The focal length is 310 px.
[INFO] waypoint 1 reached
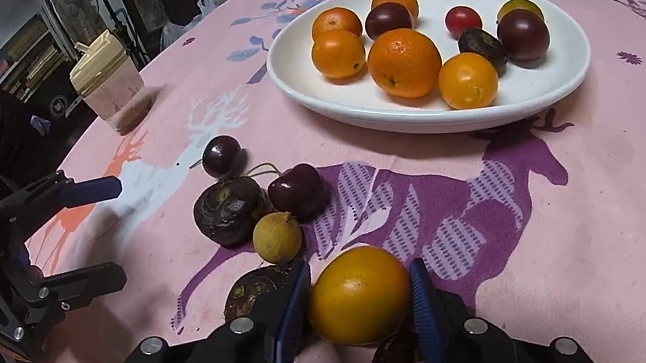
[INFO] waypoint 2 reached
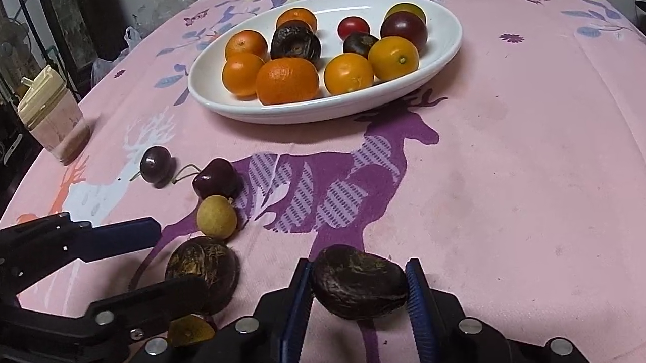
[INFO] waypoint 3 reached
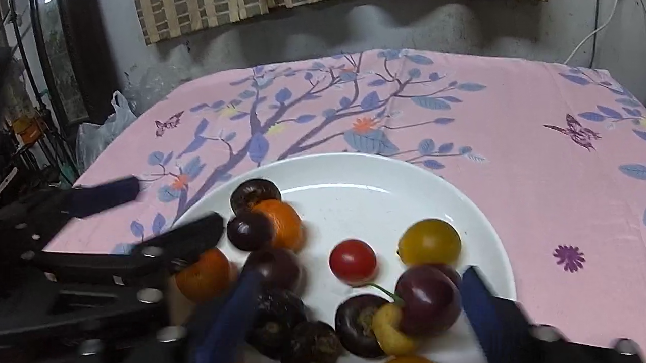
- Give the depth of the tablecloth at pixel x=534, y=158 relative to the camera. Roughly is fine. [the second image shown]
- 166mm
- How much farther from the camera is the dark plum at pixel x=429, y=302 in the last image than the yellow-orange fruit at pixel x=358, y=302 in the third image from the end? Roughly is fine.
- 54mm
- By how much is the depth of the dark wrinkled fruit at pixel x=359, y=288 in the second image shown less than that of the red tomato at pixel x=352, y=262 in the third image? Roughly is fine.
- 90mm
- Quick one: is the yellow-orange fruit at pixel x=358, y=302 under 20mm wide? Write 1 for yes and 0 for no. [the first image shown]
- 0
